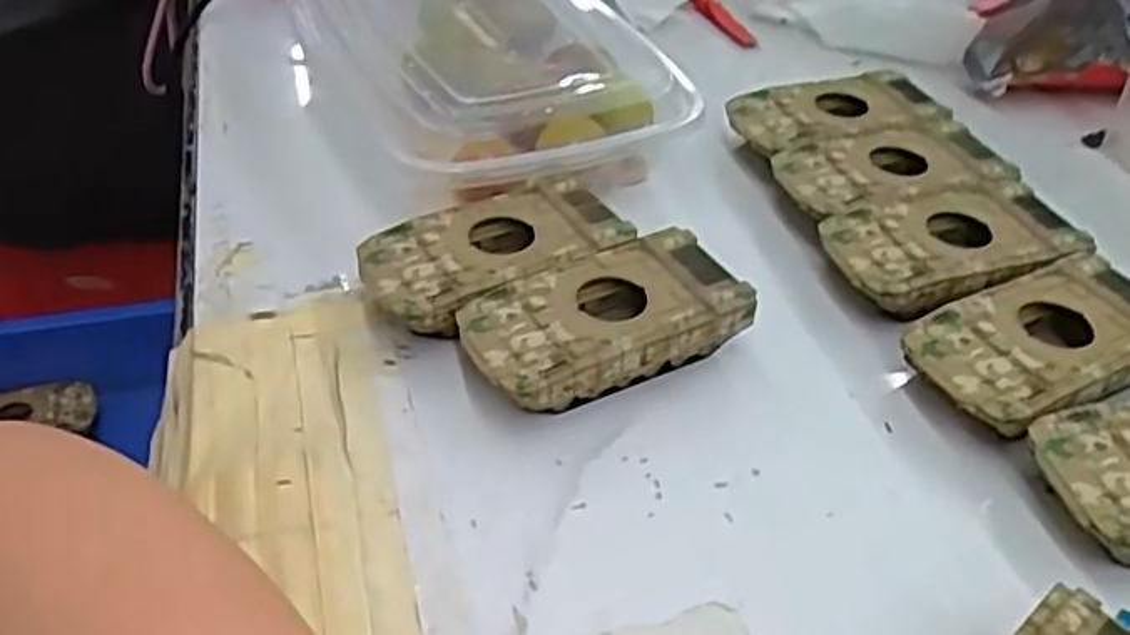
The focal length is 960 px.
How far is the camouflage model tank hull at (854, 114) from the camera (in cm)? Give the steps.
Endpoints: (731, 130), (935, 100)
Real size ~ 9.7 cm
Size in the image = sqrt((935 - 731)**2 + (130 - 100)**2) = 206 px
Distance = focal length * real size / size in the image = 960 * 9.7 / 206 = 45.2 cm
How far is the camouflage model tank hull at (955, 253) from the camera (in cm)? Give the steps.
Endpoints: (817, 227), (1093, 248)
Real size ~ 10.8 cm
Size in the image = sqrt((1093 - 817)**2 + (248 - 227)**2) = 277 px
Distance = focal length * real size / size in the image = 960 * 10.8 / 277 = 37.4 cm
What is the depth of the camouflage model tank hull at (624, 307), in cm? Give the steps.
Endpoints: (485, 377), (745, 281)
Real size ~ 9.7 cm
Size in the image = sqrt((745 - 485)**2 + (377 - 281)**2) = 277 px
Distance = focal length * real size / size in the image = 960 * 9.7 / 277 = 33.6 cm
